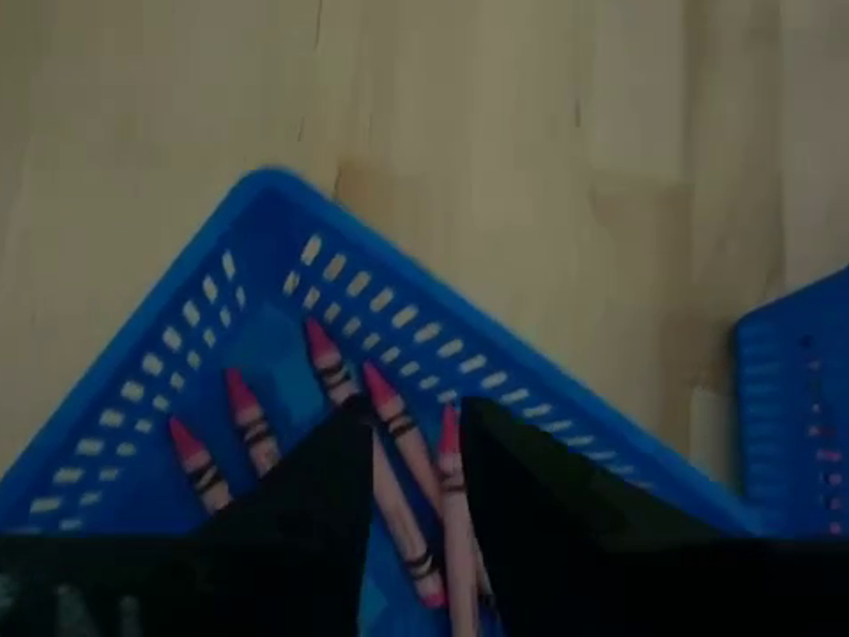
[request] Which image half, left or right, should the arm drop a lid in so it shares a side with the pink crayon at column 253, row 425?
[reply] Left
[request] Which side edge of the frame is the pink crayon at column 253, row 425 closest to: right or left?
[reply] Left
